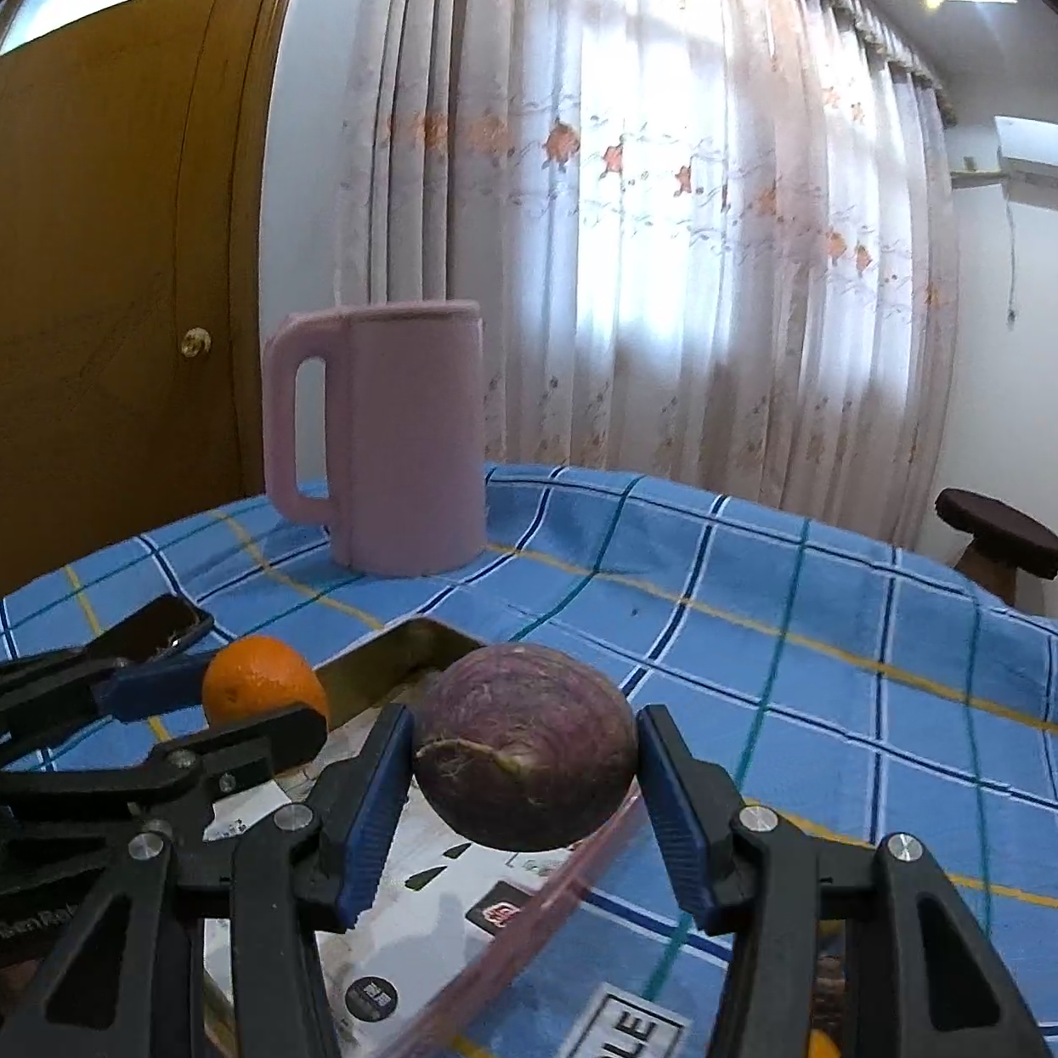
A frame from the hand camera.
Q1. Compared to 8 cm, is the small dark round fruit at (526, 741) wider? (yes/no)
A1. no

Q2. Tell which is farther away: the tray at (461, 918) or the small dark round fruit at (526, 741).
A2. tray

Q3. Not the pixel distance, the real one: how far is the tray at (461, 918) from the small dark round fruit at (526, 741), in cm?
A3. 12.4

